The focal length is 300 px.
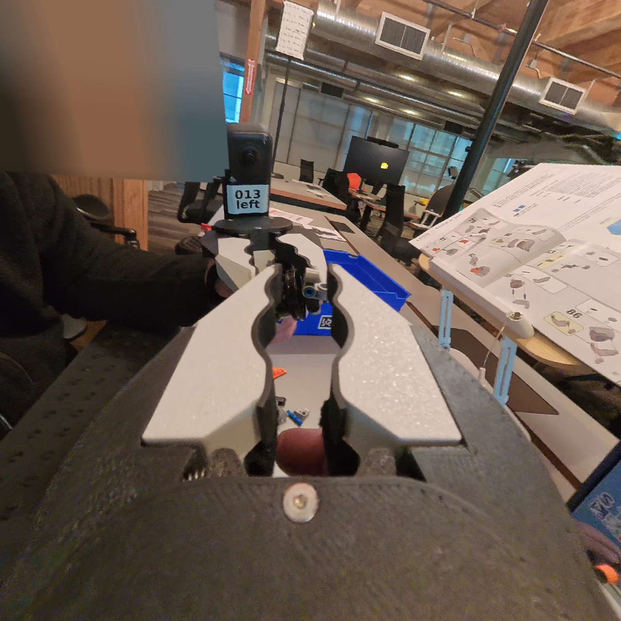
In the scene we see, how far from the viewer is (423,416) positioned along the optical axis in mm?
69

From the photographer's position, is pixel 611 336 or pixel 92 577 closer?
pixel 92 577

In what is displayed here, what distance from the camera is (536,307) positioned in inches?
13.57

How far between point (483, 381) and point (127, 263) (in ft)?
1.94

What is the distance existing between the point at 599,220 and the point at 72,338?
31.18 inches

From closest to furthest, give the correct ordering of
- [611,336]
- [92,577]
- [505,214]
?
1. [92,577]
2. [611,336]
3. [505,214]

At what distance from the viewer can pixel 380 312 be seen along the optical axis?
101 millimetres

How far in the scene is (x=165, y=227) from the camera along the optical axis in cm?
320.5

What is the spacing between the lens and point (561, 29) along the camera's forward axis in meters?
3.56

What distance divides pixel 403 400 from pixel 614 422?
2310 millimetres

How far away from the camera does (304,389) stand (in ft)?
1.36

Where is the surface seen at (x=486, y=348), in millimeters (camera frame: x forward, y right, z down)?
(668, 383, 81)

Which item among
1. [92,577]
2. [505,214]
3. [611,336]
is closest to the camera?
[92,577]

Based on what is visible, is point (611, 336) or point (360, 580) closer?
point (360, 580)

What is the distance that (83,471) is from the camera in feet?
0.19

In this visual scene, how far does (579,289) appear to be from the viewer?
1.098 ft

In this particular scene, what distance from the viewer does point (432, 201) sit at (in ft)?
10.61

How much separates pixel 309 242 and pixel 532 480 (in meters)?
0.21

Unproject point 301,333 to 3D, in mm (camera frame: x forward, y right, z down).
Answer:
(530, -16, 40)

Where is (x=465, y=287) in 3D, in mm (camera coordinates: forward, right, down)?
(412, 210, -33)

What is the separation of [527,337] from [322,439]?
1.086 ft

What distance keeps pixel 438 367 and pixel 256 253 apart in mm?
209

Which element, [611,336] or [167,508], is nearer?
[167,508]
